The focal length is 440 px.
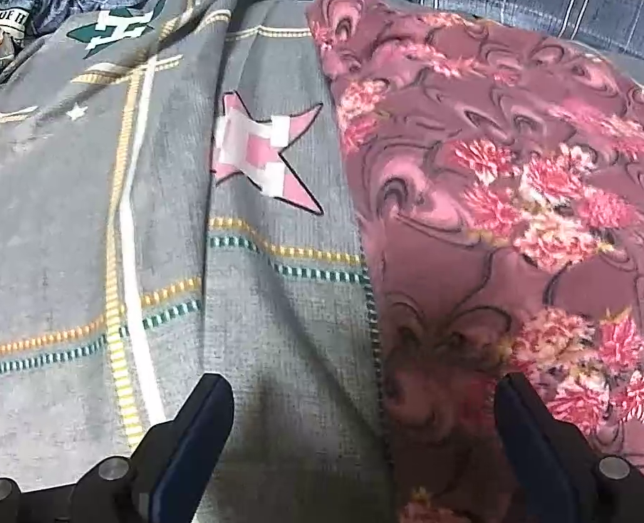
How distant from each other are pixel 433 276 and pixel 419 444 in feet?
0.176

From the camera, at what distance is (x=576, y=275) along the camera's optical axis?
5.33 inches

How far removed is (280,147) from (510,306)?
0.467 ft

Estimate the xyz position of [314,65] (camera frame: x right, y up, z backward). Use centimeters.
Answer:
(-0.7, 12.7, -26.6)

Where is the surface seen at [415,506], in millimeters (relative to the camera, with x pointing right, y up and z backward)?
(27, -74, -116)

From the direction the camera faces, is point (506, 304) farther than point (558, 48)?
No

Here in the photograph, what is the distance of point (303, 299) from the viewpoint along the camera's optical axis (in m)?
0.176

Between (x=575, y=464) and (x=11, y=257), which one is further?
(x=11, y=257)

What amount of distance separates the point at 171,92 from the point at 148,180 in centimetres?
7.1

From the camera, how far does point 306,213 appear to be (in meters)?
0.198

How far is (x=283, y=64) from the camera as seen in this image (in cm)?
26.6

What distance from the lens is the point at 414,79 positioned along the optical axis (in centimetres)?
18.6

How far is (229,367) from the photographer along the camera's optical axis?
15.3 centimetres

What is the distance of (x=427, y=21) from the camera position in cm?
22.3

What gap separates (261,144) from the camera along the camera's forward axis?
222 mm

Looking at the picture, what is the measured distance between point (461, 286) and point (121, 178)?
0.174m

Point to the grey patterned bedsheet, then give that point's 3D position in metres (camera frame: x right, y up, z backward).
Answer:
(28, 254), at (-0.154, 0.004, -0.192)

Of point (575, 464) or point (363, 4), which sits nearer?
point (575, 464)
